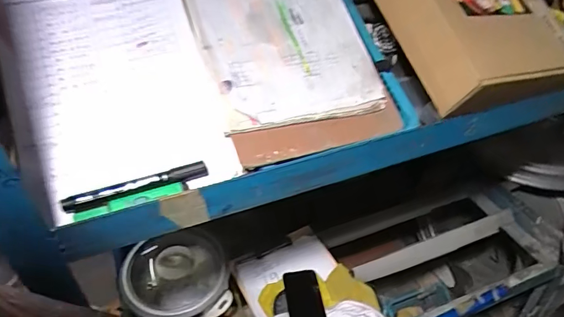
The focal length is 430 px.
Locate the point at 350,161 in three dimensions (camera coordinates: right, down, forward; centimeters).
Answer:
(8.1, 0.4, 50.4)

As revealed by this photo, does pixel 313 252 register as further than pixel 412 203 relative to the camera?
No

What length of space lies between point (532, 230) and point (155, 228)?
108.9 cm

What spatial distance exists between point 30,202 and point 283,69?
0.310m

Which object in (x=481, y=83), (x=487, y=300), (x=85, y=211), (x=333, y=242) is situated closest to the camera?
(x=85, y=211)

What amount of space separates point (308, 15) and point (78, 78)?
0.312 m

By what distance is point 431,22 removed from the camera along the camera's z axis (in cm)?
55.3

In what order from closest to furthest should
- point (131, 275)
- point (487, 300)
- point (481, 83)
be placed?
point (481, 83), point (131, 275), point (487, 300)

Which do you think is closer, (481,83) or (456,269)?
(481,83)

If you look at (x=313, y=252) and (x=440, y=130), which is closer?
(x=440, y=130)

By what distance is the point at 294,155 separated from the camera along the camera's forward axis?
19.07 inches

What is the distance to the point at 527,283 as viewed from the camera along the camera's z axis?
1.026 m

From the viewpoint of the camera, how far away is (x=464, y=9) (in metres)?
0.523

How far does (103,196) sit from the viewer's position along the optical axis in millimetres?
431

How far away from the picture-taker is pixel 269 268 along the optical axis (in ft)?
3.358

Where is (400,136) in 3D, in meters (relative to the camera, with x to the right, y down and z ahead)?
(0.142, -0.027, 0.510)

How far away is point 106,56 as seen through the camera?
0.494 metres

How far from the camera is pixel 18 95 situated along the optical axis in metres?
0.471

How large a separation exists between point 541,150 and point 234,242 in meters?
0.932

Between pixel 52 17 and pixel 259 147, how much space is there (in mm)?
294

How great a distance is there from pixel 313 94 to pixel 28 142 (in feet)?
1.051

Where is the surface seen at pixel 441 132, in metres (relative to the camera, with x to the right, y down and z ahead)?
(0.198, -0.032, 0.529)

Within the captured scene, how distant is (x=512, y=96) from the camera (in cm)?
54.2
